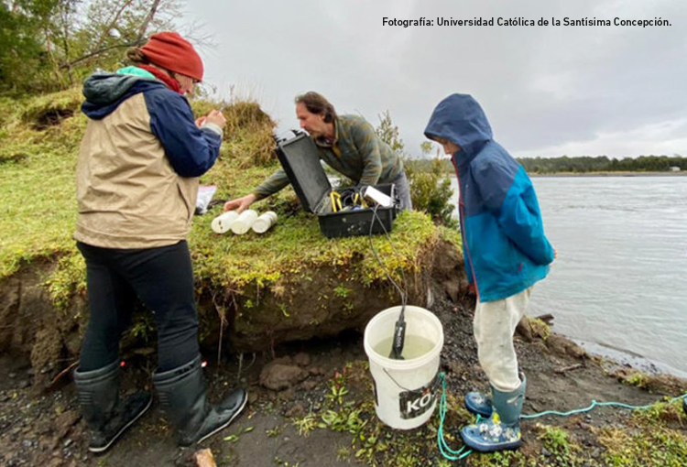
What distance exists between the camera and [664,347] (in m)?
4.09

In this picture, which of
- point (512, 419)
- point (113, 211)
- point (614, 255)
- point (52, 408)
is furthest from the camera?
point (614, 255)

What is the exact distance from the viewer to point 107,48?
927 centimetres

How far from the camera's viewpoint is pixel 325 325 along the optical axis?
8.02 ft

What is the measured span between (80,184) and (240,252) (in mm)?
1145

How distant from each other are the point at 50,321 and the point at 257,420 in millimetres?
1707

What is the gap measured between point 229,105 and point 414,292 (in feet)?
23.2

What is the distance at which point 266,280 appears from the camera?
86.4 inches

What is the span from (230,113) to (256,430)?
7.10m

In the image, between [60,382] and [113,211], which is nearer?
[113,211]

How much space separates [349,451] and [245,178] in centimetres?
448

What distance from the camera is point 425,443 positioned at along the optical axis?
5.92 feet

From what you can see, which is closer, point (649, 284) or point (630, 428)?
point (630, 428)

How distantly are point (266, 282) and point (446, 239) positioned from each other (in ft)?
9.26

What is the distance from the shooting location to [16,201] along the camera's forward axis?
378 centimetres

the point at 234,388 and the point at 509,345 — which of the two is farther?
the point at 234,388

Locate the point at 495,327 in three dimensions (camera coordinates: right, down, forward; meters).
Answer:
(0.81, 0.50, 1.68)

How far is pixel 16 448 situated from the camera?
1892mm

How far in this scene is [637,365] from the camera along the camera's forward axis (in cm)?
374

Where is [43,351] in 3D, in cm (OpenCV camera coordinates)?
(-215, 84, 227)

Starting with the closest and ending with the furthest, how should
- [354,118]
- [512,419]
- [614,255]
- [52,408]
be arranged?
[512,419] < [52,408] < [354,118] < [614,255]

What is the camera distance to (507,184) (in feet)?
4.91

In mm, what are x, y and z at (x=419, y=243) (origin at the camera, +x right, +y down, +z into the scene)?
(595, 75, 2457)
